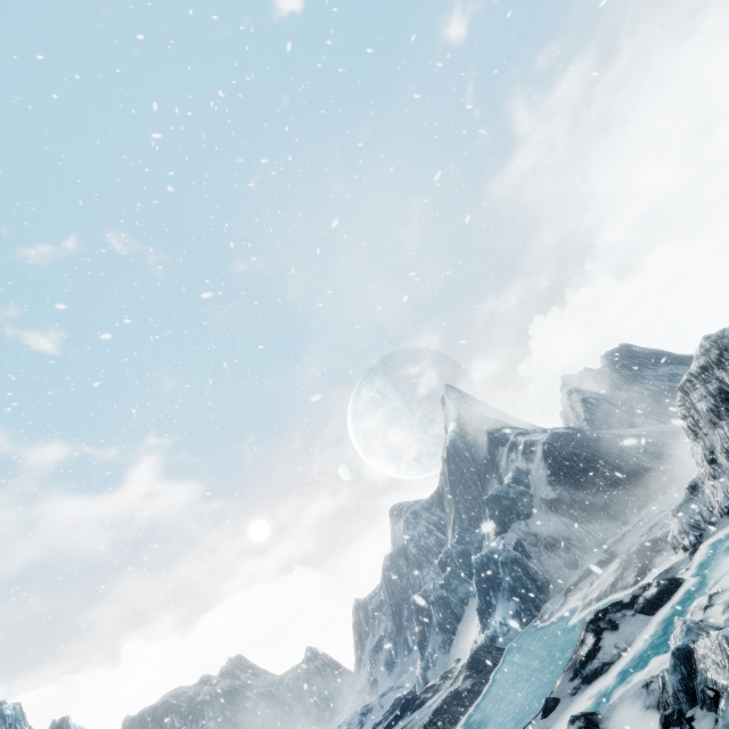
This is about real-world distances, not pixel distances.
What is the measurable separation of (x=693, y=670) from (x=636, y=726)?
115 inches

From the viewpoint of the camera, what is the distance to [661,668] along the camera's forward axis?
352 inches

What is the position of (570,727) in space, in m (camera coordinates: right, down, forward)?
(4.92, 8.68, 8.72)

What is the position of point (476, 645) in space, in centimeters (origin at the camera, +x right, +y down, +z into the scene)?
(892, 2231, 2897)

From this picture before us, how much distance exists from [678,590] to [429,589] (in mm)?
39239

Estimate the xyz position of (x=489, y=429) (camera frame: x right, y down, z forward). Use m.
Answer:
(19.96, 10.48, 58.34)

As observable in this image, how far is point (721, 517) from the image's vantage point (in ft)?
46.8

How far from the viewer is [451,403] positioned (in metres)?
73.2

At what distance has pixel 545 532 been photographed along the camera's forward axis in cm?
3494

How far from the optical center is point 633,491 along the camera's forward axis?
32.7m

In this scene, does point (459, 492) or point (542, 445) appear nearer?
point (542, 445)

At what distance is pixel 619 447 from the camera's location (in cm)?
3756

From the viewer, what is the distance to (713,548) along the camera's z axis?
13.5m

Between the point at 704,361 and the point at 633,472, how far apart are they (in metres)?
22.2

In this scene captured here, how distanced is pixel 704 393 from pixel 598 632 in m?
11.5

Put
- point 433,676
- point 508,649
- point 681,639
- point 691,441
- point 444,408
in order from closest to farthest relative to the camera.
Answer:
point 681,639, point 691,441, point 508,649, point 433,676, point 444,408

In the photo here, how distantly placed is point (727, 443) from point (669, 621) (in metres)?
8.39

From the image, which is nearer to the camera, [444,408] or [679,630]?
[679,630]

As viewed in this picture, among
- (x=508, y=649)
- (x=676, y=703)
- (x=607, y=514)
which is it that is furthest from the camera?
(x=607, y=514)

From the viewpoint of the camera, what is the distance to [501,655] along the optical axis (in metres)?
25.1

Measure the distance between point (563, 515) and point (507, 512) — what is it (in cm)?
663

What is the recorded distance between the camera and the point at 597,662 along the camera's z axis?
37.3 ft

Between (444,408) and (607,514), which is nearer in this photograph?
(607,514)
